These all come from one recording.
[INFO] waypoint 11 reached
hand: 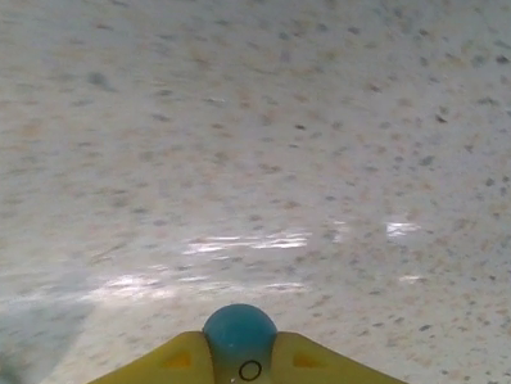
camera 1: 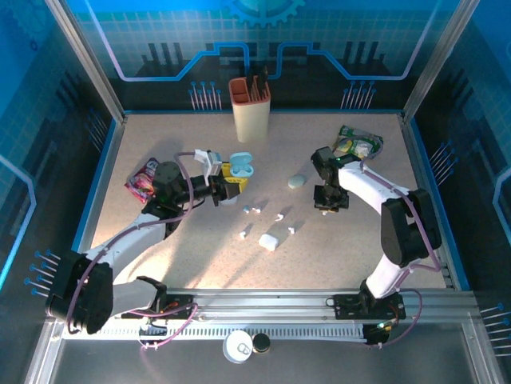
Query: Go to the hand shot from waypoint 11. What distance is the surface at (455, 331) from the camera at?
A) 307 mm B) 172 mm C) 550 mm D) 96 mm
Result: B
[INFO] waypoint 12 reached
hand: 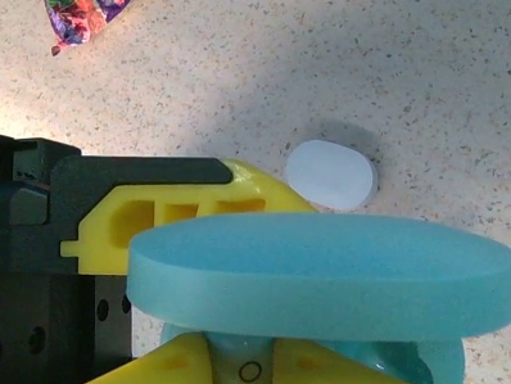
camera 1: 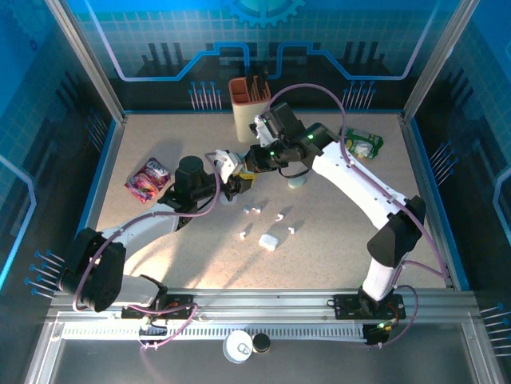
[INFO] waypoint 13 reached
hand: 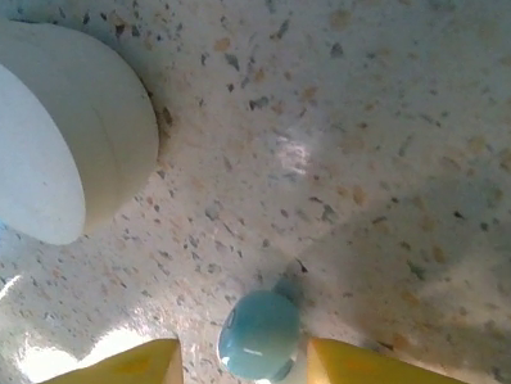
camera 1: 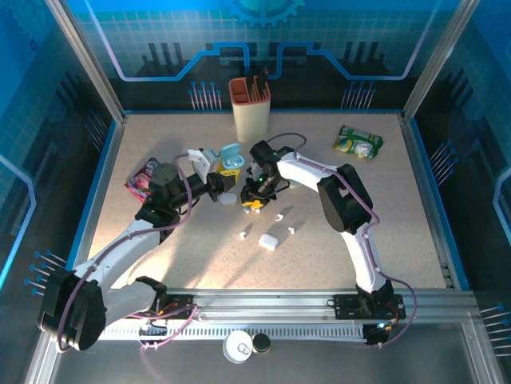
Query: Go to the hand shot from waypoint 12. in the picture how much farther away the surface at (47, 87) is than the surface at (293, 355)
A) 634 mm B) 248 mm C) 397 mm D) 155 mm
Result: C
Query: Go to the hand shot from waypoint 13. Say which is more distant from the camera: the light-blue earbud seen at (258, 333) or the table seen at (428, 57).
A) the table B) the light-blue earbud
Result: B
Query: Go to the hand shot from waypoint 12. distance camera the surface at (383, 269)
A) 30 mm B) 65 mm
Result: B
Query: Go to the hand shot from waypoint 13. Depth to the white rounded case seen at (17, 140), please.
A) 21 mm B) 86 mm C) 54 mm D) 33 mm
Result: B
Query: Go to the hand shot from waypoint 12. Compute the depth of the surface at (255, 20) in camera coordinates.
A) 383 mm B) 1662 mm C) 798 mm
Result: A
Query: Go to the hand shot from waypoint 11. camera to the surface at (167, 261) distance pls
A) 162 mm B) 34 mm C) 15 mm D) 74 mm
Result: A
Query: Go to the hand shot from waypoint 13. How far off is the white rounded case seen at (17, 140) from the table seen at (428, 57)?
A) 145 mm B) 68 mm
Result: B
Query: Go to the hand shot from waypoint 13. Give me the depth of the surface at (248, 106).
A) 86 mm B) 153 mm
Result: A
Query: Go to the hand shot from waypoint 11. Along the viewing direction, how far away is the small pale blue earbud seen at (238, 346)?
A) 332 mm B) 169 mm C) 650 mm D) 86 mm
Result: D
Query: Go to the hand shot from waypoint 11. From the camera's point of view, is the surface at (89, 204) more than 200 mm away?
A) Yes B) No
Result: B
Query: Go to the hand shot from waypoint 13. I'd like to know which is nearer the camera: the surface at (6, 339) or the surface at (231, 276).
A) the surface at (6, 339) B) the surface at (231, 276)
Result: B
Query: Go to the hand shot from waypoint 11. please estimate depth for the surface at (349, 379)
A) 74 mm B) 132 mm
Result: A
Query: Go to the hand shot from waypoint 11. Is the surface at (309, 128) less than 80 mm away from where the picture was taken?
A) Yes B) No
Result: B
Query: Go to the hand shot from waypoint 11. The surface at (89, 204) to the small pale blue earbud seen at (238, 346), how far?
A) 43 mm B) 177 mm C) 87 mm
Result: C
